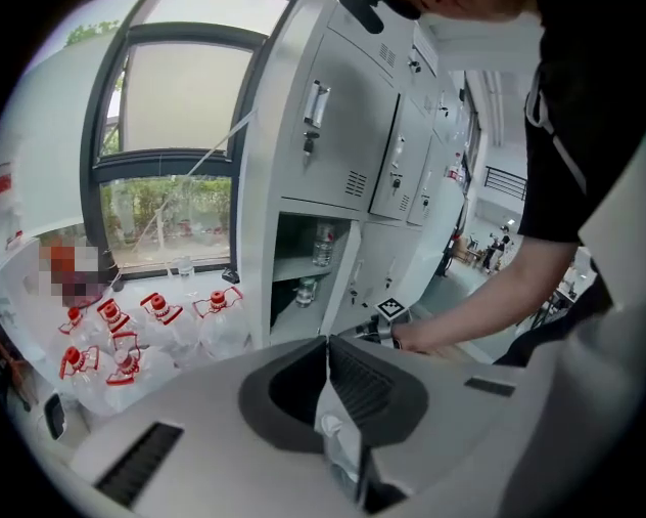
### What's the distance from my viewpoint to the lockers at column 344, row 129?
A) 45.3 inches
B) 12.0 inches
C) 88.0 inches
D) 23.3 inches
B

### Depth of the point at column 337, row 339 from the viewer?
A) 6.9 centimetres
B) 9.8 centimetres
B

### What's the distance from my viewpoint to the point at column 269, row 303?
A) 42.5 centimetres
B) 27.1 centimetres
A

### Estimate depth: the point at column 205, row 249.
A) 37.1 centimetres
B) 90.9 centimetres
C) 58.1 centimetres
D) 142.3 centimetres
B

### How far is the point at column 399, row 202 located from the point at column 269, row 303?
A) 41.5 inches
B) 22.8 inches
B

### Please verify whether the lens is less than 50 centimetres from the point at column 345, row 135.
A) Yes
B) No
A

